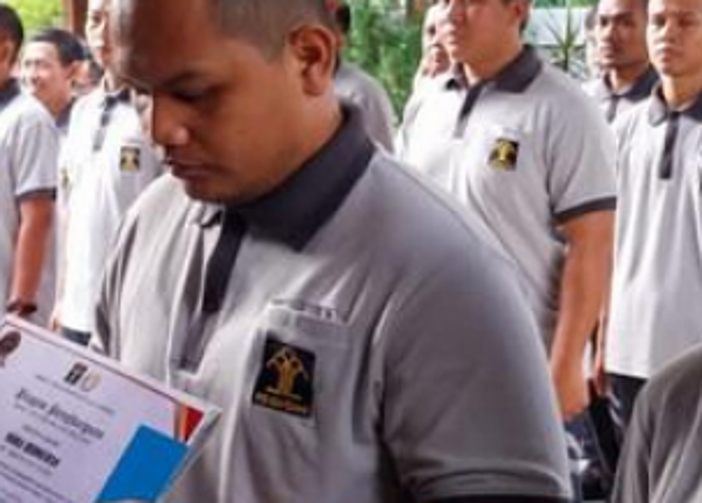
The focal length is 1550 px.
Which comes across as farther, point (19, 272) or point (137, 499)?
point (19, 272)

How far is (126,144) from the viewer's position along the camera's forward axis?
5326 millimetres

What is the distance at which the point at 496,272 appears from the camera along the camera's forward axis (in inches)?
65.5

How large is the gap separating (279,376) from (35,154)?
13.7 feet

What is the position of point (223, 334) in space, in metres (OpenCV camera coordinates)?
(-0.14, 0.09, 1.72)

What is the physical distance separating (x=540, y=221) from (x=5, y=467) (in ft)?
8.99

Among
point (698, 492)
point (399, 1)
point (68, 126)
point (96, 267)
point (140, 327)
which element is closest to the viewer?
point (698, 492)

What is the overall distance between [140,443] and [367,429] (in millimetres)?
248

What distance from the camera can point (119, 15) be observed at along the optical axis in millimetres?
1725

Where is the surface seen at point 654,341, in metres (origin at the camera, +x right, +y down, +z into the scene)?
(0.89, 0.26, 4.63)

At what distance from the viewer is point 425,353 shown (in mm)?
1606

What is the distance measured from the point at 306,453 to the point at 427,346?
0.17 meters

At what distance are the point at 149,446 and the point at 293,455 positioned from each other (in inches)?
6.9

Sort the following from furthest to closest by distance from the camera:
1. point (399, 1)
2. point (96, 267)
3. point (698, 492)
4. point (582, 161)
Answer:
1. point (399, 1)
2. point (96, 267)
3. point (582, 161)
4. point (698, 492)

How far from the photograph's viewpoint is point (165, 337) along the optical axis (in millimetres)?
1809

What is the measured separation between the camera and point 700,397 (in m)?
1.53

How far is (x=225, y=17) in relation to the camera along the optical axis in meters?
1.65

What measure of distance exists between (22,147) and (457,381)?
428cm

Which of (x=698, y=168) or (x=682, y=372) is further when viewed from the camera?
(x=698, y=168)

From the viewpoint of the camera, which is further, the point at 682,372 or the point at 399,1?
the point at 399,1

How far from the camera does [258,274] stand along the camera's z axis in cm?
173

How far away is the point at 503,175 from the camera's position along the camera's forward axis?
13.8 feet

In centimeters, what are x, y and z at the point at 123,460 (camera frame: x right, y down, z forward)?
(-23, 21, 154)
